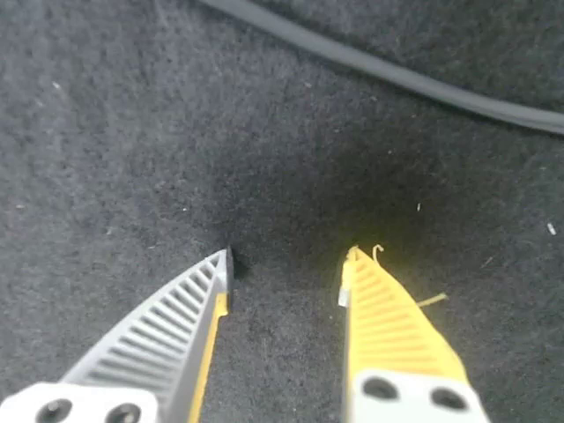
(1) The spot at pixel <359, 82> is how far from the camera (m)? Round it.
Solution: 0.10 m
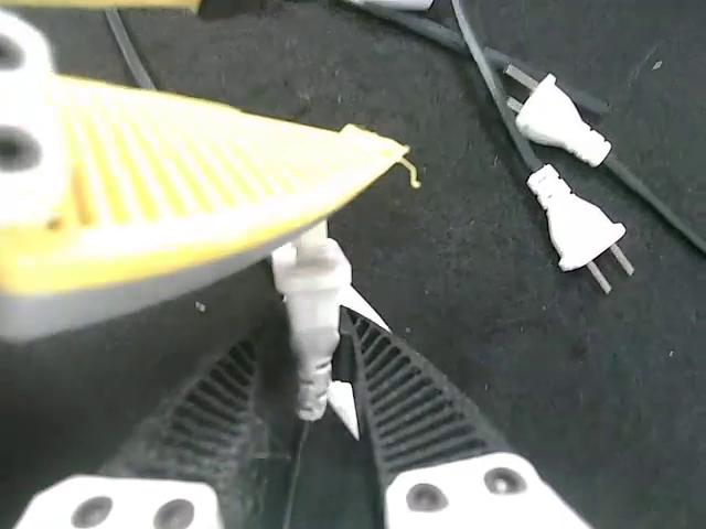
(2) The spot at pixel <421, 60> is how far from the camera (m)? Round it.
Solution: 0.20 m
